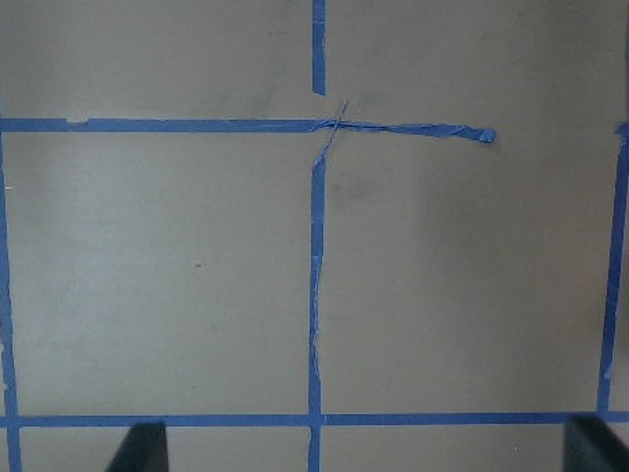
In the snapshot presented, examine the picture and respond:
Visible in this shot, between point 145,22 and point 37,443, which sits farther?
point 37,443

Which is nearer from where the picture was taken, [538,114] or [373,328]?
[538,114]

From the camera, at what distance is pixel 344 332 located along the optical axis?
1.713ft

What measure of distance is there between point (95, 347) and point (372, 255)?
23.4 centimetres

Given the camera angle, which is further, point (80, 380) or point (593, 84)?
point (80, 380)

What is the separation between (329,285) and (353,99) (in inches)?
5.81

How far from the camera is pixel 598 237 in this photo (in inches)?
20.16

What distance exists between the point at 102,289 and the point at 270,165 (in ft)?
0.543

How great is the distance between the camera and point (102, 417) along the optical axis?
53.1 centimetres

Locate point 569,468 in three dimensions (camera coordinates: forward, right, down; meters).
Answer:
(0.145, 0.057, 0.052)

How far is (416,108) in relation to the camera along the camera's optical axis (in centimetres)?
48.6

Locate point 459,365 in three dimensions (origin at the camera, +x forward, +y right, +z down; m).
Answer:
(0.531, 0.119, 0.106)

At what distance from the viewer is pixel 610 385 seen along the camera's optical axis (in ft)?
1.770

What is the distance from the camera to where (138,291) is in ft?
1.670

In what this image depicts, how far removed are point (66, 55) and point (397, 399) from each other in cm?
37.5

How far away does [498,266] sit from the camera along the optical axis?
514 mm

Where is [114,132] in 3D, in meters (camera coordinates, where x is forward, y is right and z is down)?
(0.482, -0.152, -0.079)

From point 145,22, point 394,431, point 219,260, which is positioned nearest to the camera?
point 145,22

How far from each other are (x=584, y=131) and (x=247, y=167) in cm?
26.3

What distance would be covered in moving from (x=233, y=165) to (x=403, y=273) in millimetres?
160

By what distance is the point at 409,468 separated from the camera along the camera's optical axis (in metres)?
0.549

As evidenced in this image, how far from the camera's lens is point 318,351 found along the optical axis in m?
0.525

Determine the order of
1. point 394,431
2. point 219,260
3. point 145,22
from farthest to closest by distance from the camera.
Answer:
point 394,431
point 219,260
point 145,22
